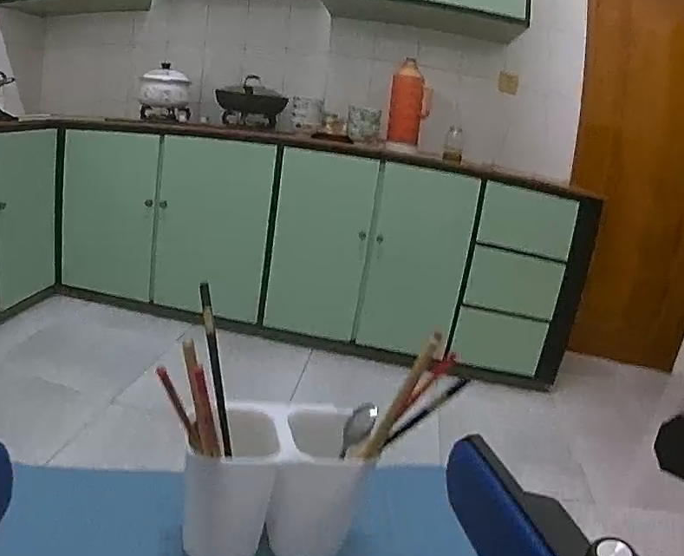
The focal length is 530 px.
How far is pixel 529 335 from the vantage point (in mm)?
1918

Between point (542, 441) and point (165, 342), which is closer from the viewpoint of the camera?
point (542, 441)

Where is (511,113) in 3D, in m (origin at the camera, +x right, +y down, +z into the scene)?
(0.778, -0.722, 2.222)

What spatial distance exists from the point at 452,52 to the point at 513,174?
0.715m

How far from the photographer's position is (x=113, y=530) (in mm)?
394

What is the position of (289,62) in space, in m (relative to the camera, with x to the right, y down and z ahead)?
(-0.202, -0.968, 2.260)

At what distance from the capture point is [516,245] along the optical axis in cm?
183.7

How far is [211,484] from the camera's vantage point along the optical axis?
35.5cm

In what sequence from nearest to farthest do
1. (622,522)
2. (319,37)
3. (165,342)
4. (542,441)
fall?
(622,522) → (542,441) → (165,342) → (319,37)

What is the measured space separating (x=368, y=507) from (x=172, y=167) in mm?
1682

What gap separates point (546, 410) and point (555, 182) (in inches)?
33.12

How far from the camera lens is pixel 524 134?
223.6cm

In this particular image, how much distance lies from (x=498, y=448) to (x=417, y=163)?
97.1 cm

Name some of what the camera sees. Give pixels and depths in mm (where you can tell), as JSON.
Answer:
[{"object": "white two-compartment holder", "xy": [279, 509], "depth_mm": 393}, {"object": "spoon", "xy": [359, 427]}]

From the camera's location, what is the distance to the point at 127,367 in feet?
5.361

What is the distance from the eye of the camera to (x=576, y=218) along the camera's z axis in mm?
1782

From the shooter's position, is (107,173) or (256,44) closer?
(107,173)

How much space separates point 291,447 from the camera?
1.243ft
